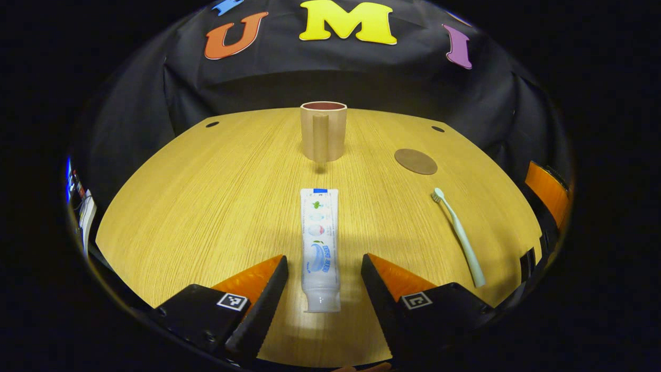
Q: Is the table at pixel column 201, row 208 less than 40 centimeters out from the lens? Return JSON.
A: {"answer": true}
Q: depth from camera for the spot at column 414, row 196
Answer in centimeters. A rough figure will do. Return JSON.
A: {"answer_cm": 22}
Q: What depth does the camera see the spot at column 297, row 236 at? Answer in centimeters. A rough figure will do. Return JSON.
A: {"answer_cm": 17}
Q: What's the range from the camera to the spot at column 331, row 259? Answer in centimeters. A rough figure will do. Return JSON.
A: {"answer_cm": 14}
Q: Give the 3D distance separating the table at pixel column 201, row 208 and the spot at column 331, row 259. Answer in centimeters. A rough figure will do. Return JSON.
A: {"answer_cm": 19}
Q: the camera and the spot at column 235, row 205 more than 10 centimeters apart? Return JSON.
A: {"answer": true}
